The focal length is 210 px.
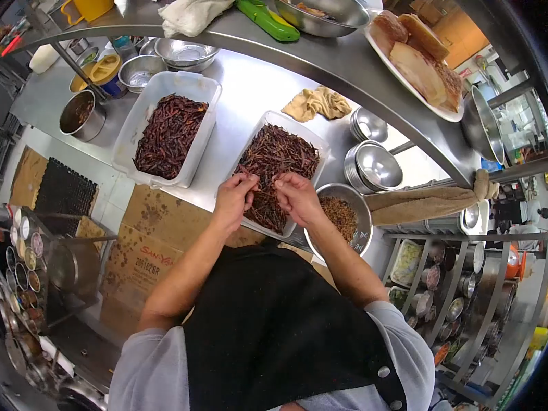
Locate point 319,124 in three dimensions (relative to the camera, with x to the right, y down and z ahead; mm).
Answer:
(179, -307, 752)

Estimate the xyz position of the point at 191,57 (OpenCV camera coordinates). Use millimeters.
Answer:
(-304, -577, 617)

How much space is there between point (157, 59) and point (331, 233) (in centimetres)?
84.9

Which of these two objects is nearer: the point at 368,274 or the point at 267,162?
the point at 368,274

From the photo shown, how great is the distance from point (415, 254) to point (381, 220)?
1.146 meters

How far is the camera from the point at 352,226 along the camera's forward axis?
694mm

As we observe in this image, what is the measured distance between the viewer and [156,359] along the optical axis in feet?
0.608

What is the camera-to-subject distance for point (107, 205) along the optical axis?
1408 millimetres

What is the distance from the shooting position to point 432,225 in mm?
1107

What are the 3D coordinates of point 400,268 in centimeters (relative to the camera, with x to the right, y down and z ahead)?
(101.3, 49.4, 140.4)

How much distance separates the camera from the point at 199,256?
39.8 cm

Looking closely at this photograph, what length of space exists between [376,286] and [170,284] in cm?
44.4

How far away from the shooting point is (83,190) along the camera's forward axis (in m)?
1.371

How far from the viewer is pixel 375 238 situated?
177.7cm

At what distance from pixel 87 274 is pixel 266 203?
1.780 metres

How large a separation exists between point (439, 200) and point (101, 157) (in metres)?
1.220

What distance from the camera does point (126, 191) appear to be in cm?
142.1

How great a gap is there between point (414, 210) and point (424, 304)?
1.139 m

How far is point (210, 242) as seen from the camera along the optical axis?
41.7 cm
